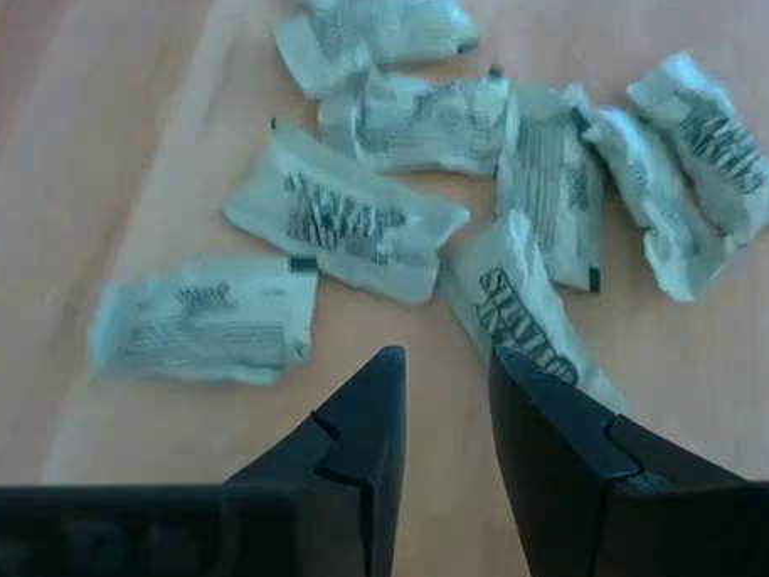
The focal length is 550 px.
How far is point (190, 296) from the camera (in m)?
0.127
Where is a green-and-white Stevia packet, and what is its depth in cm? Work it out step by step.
Pixel: (753, 199)
Edges: (690, 175), (747, 130)
Apparent size = sqrt((747 - 690)^2 + (175 - 130)^2) = 73 px
Physical size ≈ 2.0 cm
Depth = focal length * physical size / apparent size = 550 * 2.0 / 73 = 15.1 cm
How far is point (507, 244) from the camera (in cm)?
12.7
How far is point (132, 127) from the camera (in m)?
0.154
